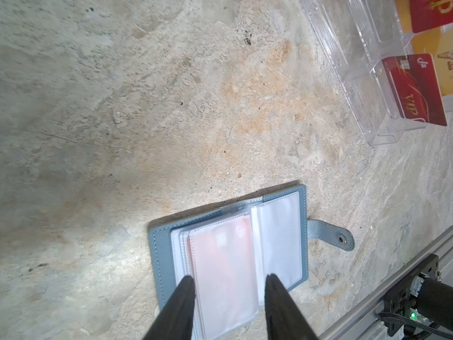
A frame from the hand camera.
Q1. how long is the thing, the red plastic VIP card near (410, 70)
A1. 7.8 centimetres

